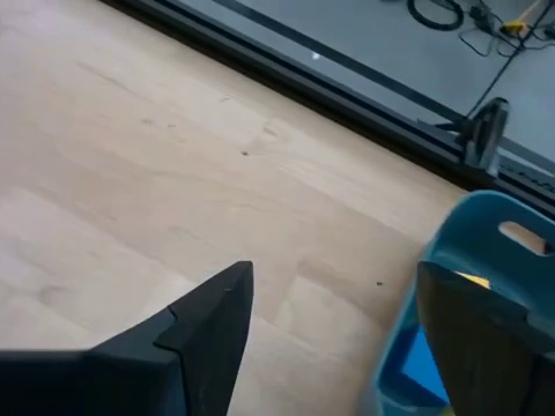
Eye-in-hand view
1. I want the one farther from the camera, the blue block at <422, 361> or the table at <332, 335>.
table
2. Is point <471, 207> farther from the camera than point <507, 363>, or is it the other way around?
point <471, 207>
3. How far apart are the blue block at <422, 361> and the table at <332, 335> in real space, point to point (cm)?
5.1
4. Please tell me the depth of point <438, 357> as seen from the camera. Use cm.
8.9
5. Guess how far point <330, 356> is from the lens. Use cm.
20.5
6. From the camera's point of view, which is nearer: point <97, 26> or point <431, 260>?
point <431, 260>
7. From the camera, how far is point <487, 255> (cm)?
23.4
